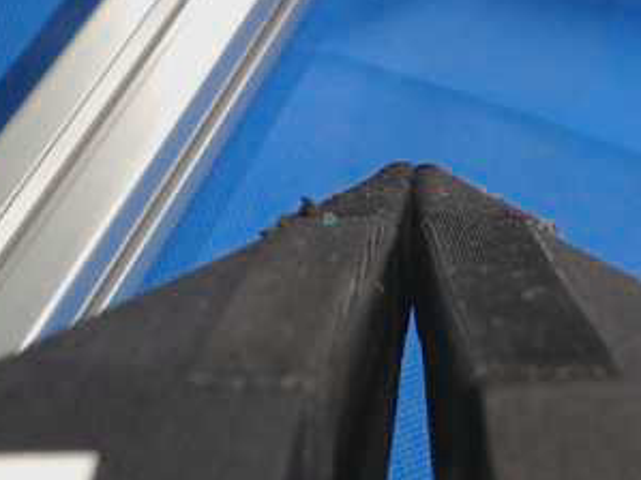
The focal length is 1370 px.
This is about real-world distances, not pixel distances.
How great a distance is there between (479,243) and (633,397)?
40 millimetres

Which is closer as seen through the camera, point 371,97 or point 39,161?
point 39,161

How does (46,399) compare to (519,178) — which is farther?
(519,178)

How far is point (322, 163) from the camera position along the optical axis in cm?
29.2

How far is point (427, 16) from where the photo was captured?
0.320 meters

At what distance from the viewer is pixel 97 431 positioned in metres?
0.072

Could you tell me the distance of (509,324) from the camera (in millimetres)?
88

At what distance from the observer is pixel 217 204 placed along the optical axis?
0.933ft

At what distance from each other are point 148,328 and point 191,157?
196 mm

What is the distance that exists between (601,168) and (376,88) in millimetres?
53

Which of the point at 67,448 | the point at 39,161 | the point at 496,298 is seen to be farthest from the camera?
the point at 39,161

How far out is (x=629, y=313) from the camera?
0.089 m

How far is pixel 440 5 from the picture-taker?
0.322 metres

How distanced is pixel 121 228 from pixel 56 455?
0.184 metres

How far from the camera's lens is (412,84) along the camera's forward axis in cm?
30.6

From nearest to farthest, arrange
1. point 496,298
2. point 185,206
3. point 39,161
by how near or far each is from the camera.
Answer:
point 496,298 → point 39,161 → point 185,206

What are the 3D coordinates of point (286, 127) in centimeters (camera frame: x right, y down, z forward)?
(-0.7, -2.5, 29.8)

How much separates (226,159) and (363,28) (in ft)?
0.166

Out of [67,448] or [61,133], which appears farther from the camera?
[61,133]

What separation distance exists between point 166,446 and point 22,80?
0.246 meters

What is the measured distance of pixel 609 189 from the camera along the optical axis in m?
0.289

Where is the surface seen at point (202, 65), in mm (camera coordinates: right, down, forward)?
(-24, -35, 275)

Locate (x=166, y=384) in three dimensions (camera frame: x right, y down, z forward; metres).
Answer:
(-0.008, 0.008, 0.076)
